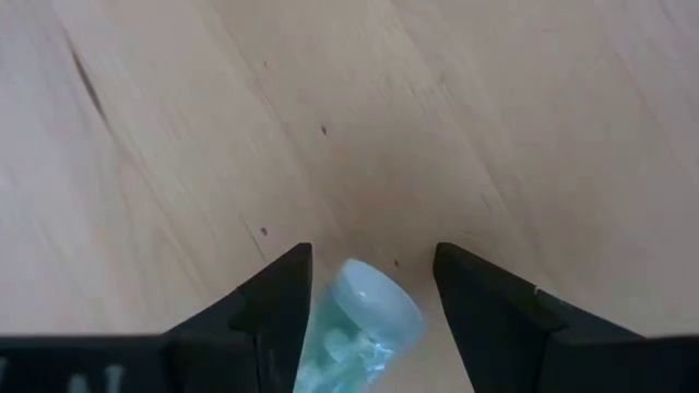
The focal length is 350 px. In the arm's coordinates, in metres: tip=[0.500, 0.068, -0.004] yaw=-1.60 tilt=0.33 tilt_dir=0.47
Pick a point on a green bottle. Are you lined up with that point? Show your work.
Green bottle: pixel (360, 325)
Going straight down, the gripper lands at: (385, 253)
Gap right in the image ~ -0.007 m
Gap up in the image ~ -0.021 m
Image right, in the arm's axes = (cos(yaw), sin(yaw)) = (cos(-1.60), sin(-1.60)) = (-0.029, -1.000)
Image up, in the arm's axes = (-sin(yaw), cos(yaw)) = (1.000, -0.029)
Move = gap right * image right + gap up * image up = -0.007 * (-0.029, -1.000) + (-0.021) * (1.000, -0.029) = (-0.021, 0.008) m
New position = tip + move = (0.500, 0.068) + (-0.021, 0.008) = (0.479, 0.076) m
Distance to move = sqrt((-0.021)**2 + 0.008**2) = 0.022 m
Lined up (within 0.02 m)? 0.022 >= 0.02, so no
